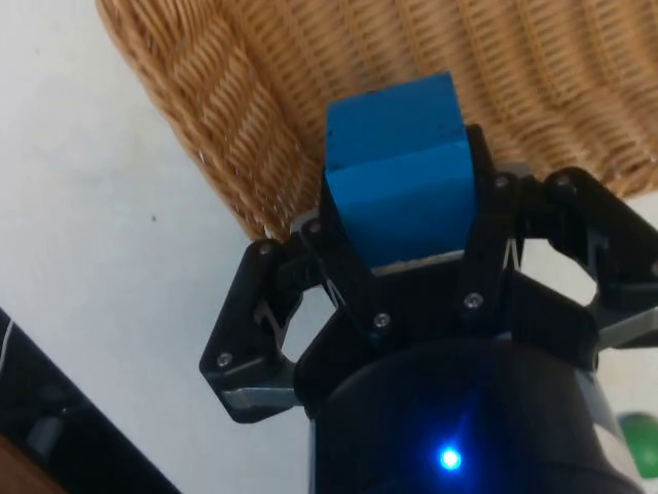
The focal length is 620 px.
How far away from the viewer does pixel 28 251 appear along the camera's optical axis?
1.428 ft

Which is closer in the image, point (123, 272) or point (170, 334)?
point (123, 272)

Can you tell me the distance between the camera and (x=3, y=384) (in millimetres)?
1677

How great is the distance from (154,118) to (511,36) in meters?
0.195

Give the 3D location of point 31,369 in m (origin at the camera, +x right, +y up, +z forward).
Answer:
(-0.770, -0.287, 1.619)

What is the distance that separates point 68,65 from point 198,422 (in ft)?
1.050

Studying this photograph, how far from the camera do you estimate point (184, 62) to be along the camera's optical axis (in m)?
0.281

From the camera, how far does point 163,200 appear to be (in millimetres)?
391

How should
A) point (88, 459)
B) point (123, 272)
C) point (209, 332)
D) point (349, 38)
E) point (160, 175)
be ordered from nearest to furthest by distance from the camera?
point (349, 38)
point (160, 175)
point (123, 272)
point (209, 332)
point (88, 459)

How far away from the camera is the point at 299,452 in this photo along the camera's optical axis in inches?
21.83

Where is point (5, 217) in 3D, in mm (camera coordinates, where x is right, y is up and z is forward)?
(-215, 27, 417)

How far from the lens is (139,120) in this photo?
0.357 meters

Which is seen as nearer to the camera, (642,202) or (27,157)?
(642,202)

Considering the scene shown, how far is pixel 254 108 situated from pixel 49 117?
0.439ft

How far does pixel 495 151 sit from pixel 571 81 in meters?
0.046

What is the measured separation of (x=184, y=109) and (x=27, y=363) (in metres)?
1.531

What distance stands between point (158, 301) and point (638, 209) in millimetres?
317

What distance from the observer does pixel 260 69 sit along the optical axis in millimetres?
316

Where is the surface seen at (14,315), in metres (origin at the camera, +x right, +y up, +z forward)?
(-0.241, -0.044, 0.481)

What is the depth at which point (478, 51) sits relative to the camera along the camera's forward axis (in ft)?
0.967

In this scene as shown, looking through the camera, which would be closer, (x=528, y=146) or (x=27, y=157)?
(x=528, y=146)

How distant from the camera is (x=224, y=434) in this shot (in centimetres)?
55.1

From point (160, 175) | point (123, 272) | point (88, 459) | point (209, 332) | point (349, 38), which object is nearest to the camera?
point (349, 38)
